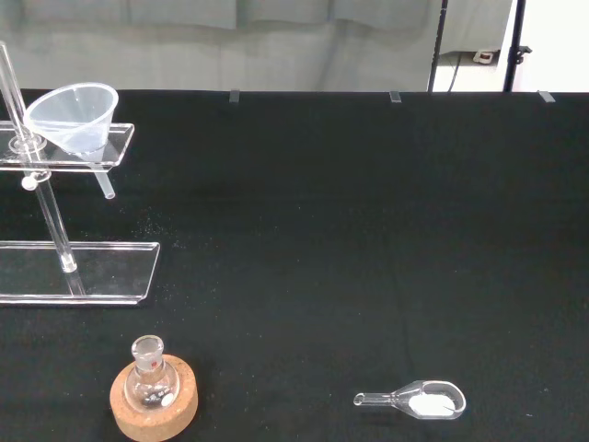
[request] Is it the spot at pixel (347,126) or the spot at pixel (99,310) that's closer to the camera?
[reply] the spot at pixel (99,310)
[request] is the camera less than 90 inches away from the spot at pixel (361,43)
Reply YES or NO.
[reply] YES
[request] Work out how far the spot at pixel (226,296) is from the camera's viewpoint. I need it in inches.
[reply] ~26.2 inches
[request] Next: the spot at pixel (124,97) or the spot at pixel (470,233), which is closer to the camera?
[reply] the spot at pixel (470,233)
[request] What's the depth of the spot at pixel (282,15) in this frame, in inches?
[reply] ~51.8 inches
